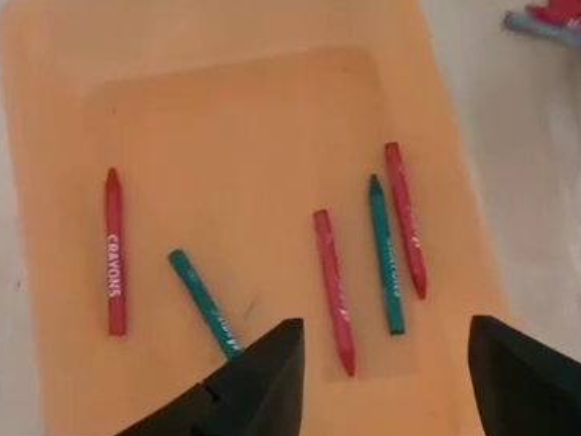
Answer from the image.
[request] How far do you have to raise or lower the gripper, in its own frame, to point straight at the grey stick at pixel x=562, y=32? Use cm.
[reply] For the arm to point straight at the grey stick at pixel x=562, y=32, its up/down shift in the gripper frame is 7.1 centimeters up.
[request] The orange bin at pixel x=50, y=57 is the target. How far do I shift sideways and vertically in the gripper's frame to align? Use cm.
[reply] The alignment correction needed for the orange bin at pixel x=50, y=57 in the gripper's own frame is 17.0 centimeters left and 5.6 centimeters up.
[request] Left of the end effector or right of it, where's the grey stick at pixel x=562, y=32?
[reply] Right, no doubt.
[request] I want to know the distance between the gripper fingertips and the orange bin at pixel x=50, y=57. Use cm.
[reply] Around 27.4 centimeters to the orange bin at pixel x=50, y=57.
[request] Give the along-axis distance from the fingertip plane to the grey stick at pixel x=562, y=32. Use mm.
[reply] Close to 248 millimeters.
